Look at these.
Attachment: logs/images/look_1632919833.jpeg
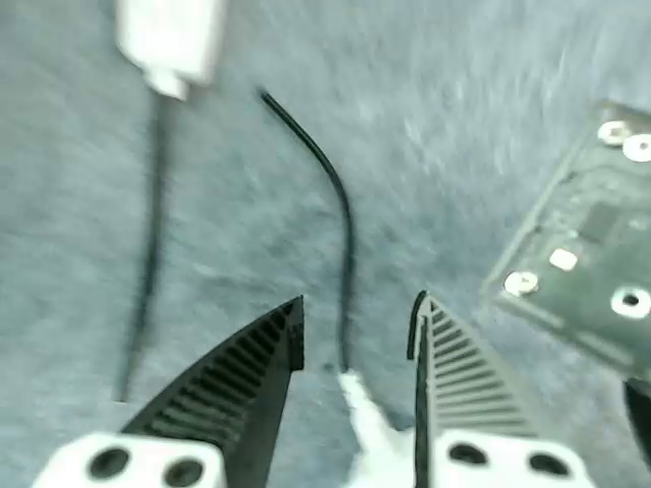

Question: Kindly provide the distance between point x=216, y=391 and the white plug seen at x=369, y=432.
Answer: 0.128 meters

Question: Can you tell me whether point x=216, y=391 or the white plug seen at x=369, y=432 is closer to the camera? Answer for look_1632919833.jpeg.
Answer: Point x=216, y=391

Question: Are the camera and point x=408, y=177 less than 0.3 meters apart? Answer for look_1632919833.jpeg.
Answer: Yes

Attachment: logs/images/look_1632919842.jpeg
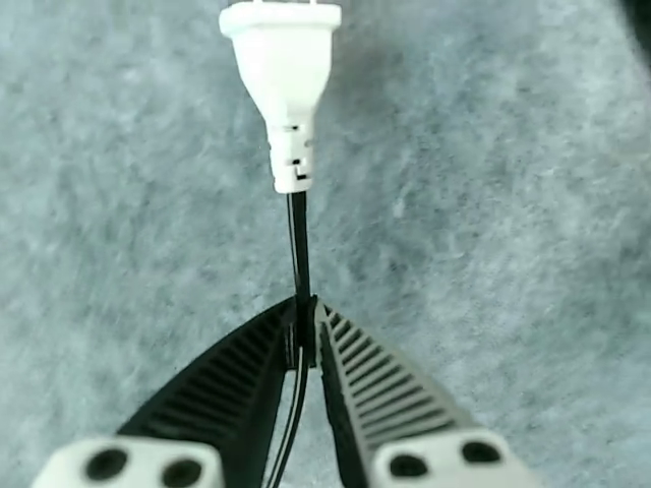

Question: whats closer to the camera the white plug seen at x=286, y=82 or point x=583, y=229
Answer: The white plug seen at x=286, y=82

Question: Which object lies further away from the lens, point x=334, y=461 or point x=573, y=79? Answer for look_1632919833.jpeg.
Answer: Point x=334, y=461

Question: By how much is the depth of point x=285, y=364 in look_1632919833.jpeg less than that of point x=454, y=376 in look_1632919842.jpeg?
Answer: 0.036 meters

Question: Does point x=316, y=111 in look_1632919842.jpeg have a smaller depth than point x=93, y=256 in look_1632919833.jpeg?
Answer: Yes

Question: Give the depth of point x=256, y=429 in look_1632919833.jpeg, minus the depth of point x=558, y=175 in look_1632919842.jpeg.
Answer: -0.024 meters

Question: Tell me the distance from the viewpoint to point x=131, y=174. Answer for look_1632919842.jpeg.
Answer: 0.112 meters

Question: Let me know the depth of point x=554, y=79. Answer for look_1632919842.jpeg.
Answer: 0.105 meters

